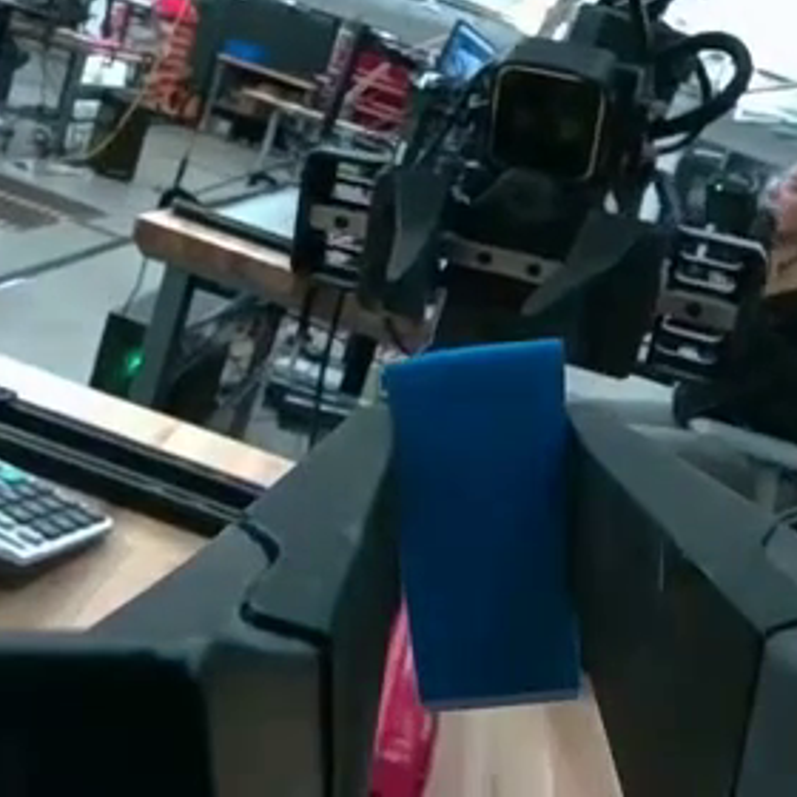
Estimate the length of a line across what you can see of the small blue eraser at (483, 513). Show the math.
Physical size ≈ 3.9 cm
Edges: (472, 349), (497, 704)
Apparent size = sqrt((497 - 472)^2 + (704 - 349)^2) = 356 px
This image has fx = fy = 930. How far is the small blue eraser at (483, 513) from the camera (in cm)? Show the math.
Distance = focal length * physical size / apparent size = 930 * 3.9 / 356 = 10.2 cm
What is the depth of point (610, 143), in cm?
35.9
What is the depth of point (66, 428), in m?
0.748
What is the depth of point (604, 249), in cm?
34.8
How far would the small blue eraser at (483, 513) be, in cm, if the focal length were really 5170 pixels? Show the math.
Distance = focal length * physical size / apparent size = 5170 * 3.9 / 356 = 56.6 cm
